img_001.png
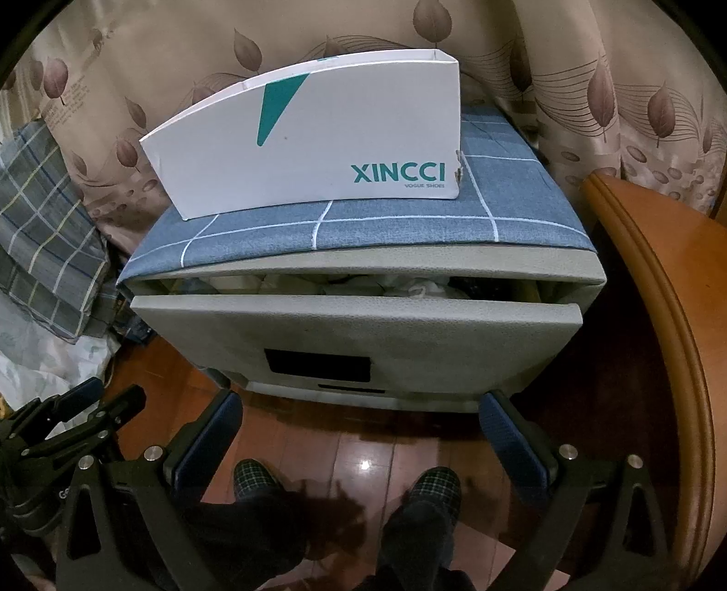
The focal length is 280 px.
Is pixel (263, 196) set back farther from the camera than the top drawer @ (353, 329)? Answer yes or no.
Yes
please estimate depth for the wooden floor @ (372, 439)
526 mm
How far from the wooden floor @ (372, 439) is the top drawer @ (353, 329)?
420 mm
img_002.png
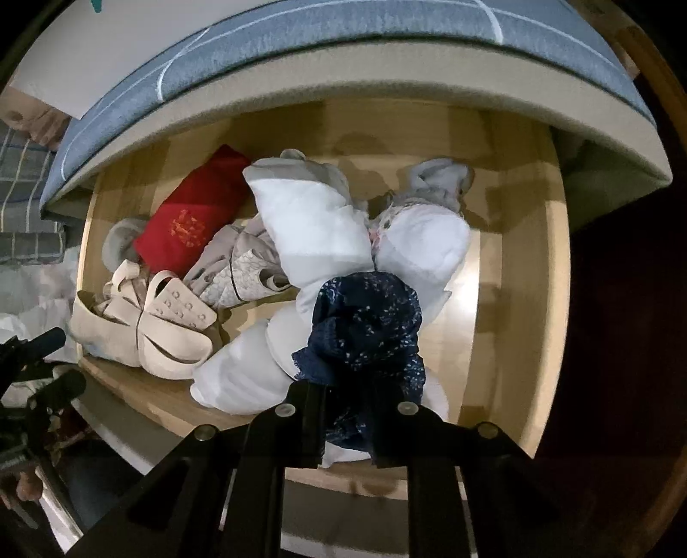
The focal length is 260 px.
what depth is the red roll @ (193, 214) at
167 mm
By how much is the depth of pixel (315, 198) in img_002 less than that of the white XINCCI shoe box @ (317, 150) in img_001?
65 mm
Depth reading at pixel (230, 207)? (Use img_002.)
182 mm
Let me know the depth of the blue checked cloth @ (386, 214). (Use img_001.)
204 mm
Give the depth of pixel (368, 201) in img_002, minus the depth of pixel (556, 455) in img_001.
125 mm
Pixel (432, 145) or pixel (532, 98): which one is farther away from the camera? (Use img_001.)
Pixel (532, 98)
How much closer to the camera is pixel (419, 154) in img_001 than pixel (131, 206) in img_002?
49 mm
